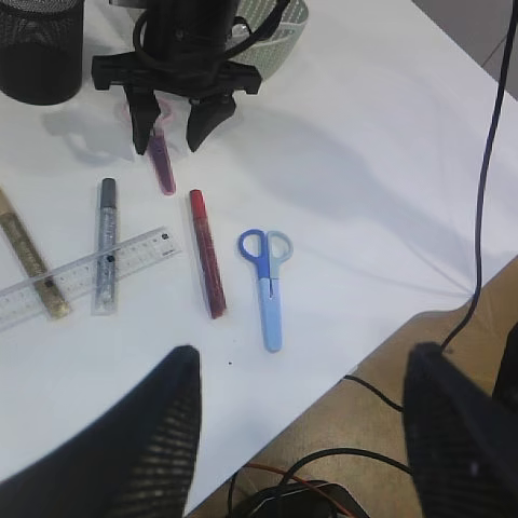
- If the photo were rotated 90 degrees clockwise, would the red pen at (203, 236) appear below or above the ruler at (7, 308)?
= below
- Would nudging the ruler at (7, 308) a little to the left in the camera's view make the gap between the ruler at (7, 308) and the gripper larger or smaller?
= larger
